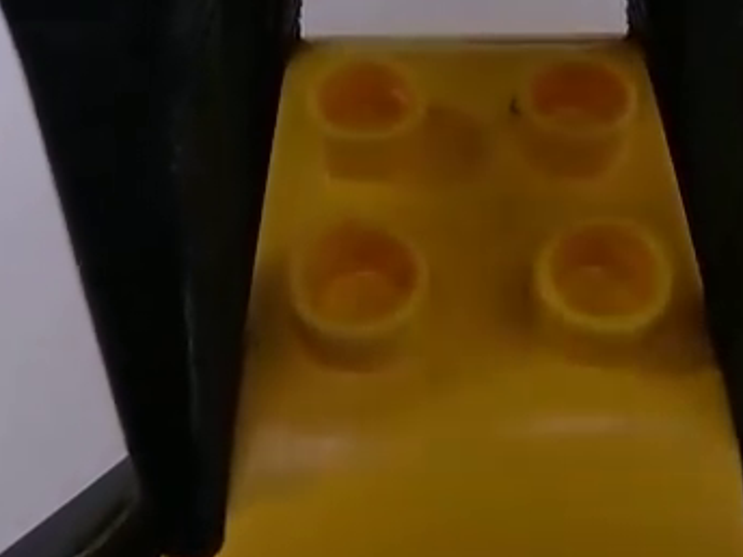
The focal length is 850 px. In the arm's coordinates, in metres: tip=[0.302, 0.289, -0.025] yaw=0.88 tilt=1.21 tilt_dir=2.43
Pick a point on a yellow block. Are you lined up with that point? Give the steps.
Yellow block: at (487, 480)
Where the gripper would land if lowered straight down: (468, 482)
Gap right in the image ≈ -0.001 m
Gap up in the image ≈ -0.015 m
Image right, in the arm's axes = (cos(yaw), sin(yaw)) = (cos(0.88), sin(0.88)) = (0.637, 0.771)
Image up, in the arm's axes = (-sin(yaw), cos(yaw)) = (-0.771, 0.637)
Move = gap right · image right + gap up · image up = -0.001 · (0.637, 0.771) + (-0.015) · (-0.771, 0.637) = (0.011, -0.010) m
Target = tip + move = (0.302, 0.289) + (0.011, -0.010) = (0.313, 0.279) m
Length of the move = √(0.011² + (-0.010)²) = 0.015 m
Lined up (within 0.02 m)? 0.015 < 0.02, so yes
